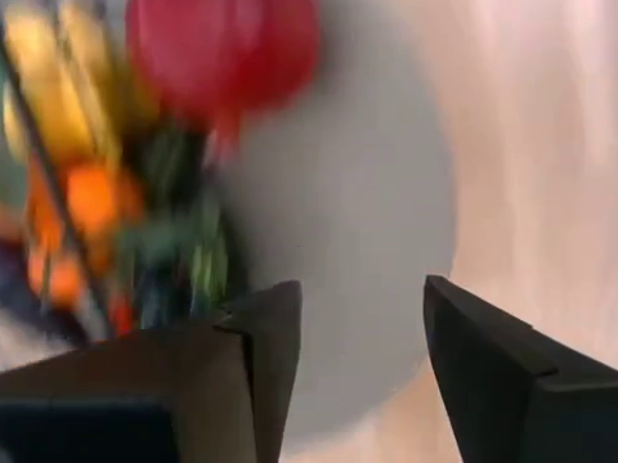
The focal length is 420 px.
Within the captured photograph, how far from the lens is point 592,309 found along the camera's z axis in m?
0.173

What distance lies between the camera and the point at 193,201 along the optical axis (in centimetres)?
22.6

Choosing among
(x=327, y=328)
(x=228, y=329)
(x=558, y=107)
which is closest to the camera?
(x=228, y=329)

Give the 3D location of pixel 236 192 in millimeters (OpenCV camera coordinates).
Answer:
(-39, -21, 225)

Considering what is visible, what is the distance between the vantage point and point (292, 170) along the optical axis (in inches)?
8.10

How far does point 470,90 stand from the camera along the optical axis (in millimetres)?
167

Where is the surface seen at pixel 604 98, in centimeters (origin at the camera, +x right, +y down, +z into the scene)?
(10.8, -4.9, 15.0)

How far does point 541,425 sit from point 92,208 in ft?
0.696

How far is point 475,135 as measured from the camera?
17.1 centimetres

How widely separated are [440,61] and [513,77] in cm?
2.8

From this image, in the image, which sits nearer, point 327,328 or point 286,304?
point 286,304

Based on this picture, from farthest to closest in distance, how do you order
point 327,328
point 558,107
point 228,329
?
1. point 327,328
2. point 558,107
3. point 228,329

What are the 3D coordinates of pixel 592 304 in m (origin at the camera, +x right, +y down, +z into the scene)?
(0.119, 0.030, 0.172)

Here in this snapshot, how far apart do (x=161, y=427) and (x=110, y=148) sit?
19.5 centimetres

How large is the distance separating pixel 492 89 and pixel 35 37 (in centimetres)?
19.5

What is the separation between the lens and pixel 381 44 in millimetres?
174

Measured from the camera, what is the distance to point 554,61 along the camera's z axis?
153mm

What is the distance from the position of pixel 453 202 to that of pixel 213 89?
112mm

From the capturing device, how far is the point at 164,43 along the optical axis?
0.160 meters

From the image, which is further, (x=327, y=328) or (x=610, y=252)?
(x=327, y=328)

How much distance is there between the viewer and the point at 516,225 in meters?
0.175

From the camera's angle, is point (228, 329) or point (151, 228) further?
point (151, 228)

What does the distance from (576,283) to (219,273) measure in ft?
0.550
